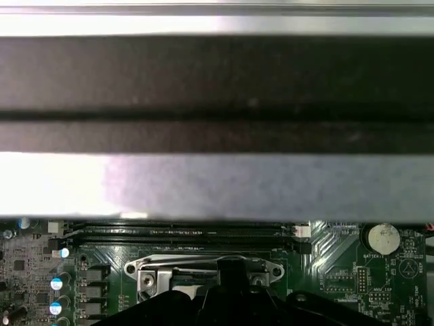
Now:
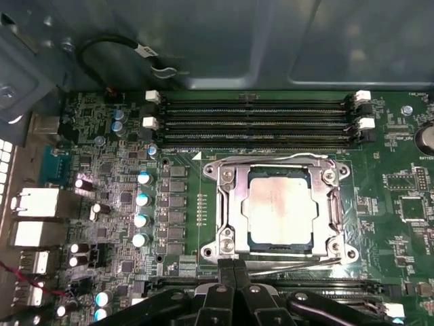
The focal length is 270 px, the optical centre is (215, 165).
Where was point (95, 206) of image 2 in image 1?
[3, 319]
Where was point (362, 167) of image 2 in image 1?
[299, 267]
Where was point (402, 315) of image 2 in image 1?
out of view
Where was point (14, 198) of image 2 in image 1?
out of view
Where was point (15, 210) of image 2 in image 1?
out of view
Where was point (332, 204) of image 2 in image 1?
hidden
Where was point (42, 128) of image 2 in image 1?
out of view
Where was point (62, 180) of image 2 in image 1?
out of view
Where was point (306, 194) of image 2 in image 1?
hidden
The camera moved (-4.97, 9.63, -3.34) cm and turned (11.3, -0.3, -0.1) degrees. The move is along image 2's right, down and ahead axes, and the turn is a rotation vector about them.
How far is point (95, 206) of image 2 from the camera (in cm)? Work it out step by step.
Match in image 1: (3, 319)
Lens distortion: small
Without the rotation = (3, 319) rotated by (-11.3, 0.3, 0.1) degrees = (-27, 398)
Disparity in y = 398 - 206 = 192 px
Pixels from centre = 398 - 165 = 233 px
Depth = (focal length * move down - pixels from centre * move ahead) / disparity = (270 * 9.63 - 233 * (-3.34)) / 192 = (2600.1 - (-778.22)) / 192 = 3378.32 / 192 = 17.6 cm
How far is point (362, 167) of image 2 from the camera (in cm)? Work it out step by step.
Match in image 1: (299, 267)
Lens distortion: small
Without the rotation = (299, 267) rotated by (-11.3, 0.3, 0.1) degrees = (309, 334)
Disparity in y = 334 - 167 = 167 px
Pixels from centre = 334 - 165 = 169 px
Depth = (focal length * move down - pixels from centre * move ahead) / disparity = (270 * 9.63 - 169 * (-3.34)) / 167 = (2600.1 - (-564.46)) / 167 = 3164.56 / 167 = 18.9 cm
